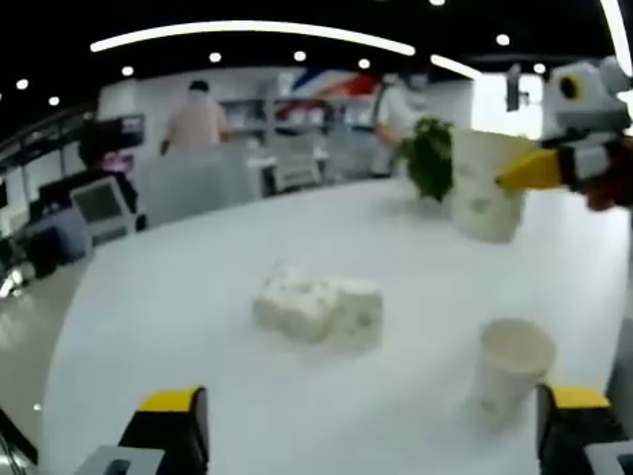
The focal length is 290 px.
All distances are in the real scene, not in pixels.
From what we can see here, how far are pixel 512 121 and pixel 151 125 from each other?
6.61 metres

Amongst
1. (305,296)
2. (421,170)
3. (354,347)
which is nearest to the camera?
(354,347)

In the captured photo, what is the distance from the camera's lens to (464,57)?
4208mm

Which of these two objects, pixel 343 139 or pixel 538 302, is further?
pixel 343 139

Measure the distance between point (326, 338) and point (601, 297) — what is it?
0.52 m

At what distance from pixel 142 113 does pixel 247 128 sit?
106.29 inches

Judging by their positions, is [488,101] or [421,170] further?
[488,101]

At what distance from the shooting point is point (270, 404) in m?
0.27

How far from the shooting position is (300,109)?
5.35 metres

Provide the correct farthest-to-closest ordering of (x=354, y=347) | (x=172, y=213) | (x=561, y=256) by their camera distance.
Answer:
1. (x=172, y=213)
2. (x=561, y=256)
3. (x=354, y=347)

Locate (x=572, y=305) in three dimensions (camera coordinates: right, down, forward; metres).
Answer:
(0.431, 0.107, 0.340)

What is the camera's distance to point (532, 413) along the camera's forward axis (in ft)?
0.63

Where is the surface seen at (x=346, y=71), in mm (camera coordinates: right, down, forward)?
(513, -3674, 5636)

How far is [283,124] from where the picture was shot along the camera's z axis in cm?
525.7

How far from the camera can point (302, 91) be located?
5.33 m

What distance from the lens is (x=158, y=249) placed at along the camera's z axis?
2.475 ft

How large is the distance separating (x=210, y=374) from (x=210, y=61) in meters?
5.52

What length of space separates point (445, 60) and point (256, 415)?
20.003 feet

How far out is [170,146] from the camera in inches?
85.01

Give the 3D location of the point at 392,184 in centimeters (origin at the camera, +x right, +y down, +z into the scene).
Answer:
(36.8, -26.5, 137.7)

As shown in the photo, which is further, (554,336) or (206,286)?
(206,286)

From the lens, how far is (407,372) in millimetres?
289

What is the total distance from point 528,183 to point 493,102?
20.943 feet
